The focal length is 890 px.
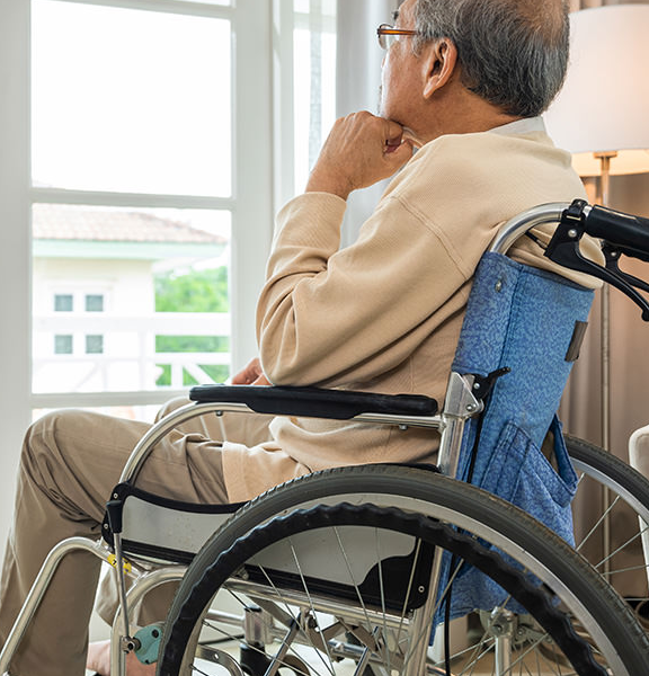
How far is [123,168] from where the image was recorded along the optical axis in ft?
6.69

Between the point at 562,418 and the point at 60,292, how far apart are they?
3.85 feet

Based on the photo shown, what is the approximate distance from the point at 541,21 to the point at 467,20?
0.09 metres

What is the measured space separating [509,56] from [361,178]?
0.75 ft

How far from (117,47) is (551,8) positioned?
1.25 m

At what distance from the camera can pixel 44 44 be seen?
196 centimetres

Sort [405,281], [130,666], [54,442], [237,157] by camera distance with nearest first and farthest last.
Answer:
[405,281], [54,442], [130,666], [237,157]

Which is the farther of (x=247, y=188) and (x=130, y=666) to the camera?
(x=247, y=188)

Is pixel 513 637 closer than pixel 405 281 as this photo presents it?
No

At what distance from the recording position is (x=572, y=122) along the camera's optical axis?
186 centimetres

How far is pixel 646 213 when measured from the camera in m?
2.17

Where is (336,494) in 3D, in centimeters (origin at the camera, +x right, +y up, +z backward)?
(1, -14, -82)

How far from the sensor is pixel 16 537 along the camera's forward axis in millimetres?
1173

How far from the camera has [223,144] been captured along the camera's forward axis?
83.0 inches

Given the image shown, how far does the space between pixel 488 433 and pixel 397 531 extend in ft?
0.54

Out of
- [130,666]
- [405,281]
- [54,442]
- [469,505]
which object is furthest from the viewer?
[130,666]

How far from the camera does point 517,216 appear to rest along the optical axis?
87 cm

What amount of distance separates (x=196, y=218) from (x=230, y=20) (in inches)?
18.4

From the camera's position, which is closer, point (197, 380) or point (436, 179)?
point (436, 179)

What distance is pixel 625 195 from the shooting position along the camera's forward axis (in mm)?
2198

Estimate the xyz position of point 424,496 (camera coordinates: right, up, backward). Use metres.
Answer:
(0.09, -0.14, -0.79)

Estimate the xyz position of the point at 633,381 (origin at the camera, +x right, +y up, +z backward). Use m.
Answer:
(0.76, -0.11, -2.17)

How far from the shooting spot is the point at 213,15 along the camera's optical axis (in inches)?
81.6
